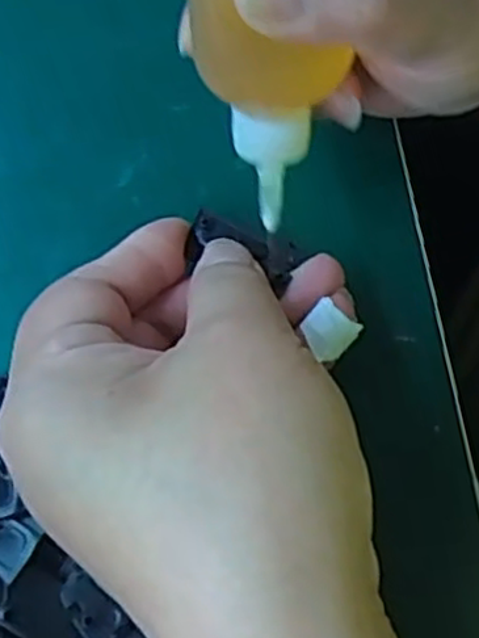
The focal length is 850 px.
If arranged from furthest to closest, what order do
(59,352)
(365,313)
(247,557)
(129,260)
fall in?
(365,313)
(129,260)
(59,352)
(247,557)

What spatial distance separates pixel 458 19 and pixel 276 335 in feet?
0.289

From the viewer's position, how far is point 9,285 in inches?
10.45

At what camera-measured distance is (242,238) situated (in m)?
0.250

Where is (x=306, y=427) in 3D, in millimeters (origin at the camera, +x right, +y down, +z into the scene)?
(14, 22, 177)

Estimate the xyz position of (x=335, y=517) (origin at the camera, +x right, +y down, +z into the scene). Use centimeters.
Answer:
(1.9, 4.0, 17.3)

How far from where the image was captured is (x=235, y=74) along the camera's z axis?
200mm

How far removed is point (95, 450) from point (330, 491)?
0.049 m

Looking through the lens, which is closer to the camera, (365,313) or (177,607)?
(177,607)

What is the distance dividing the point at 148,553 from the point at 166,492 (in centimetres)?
1.2

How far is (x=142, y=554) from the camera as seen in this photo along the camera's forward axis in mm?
174

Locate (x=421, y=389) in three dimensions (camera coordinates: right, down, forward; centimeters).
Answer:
(5.5, 2.1, 25.5)

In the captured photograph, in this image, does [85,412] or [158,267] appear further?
[158,267]

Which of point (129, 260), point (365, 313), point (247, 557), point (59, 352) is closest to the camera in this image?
point (247, 557)

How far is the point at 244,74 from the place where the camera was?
0.199m

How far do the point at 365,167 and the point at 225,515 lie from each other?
0.447ft

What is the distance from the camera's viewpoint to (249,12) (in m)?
0.183

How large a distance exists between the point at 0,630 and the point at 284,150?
14.4 cm

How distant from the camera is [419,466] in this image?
0.248m

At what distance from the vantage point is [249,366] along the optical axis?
18.1 cm

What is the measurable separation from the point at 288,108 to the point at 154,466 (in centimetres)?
9.3

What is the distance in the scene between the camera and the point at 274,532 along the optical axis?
167 mm
